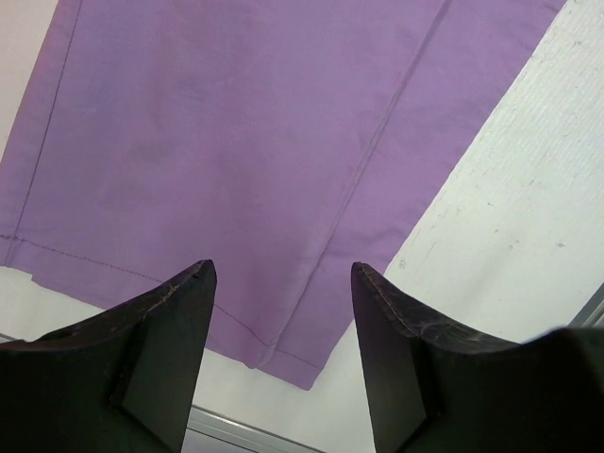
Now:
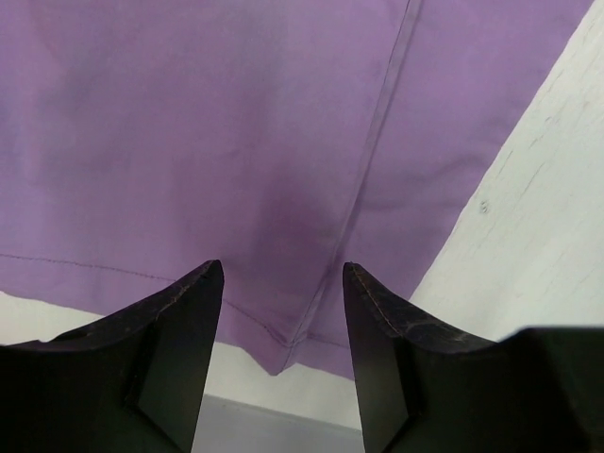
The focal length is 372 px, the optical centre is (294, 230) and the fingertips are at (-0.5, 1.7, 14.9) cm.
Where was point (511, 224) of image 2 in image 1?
[418, 277]
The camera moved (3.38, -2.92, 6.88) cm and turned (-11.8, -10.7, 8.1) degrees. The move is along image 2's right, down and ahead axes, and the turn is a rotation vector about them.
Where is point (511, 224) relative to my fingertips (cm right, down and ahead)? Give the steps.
Match in image 1: (418, 277)
Lens distortion: small
Corrected for the turn = (418, 277) rotated by (11.8, 10.7, -8.1) degrees = (502, 176)
Disparity in y = 176 - 224 = -48 px
Pixels from centre = 176 - 230 = -54 px
Depth = (focal length × move down - pixels from centre × move ahead) / disparity = (372 × (-2.92) - (-54) × 6.88) / (-48) = (-1086.24 - (-371.52)) / (-48) = -714.72 / (-48) = 14.9 cm
Right of the camera ≈ 8.8 cm
Down from the camera ≈ -0.2 cm
Offset = (right, down, depth) - fingertips = (8.8, -0.2, 14.9) - (-0.5, 1.7, 14.9) = (9.3, -1.9, 0.0) cm
Is that point where the fingertips would close? no
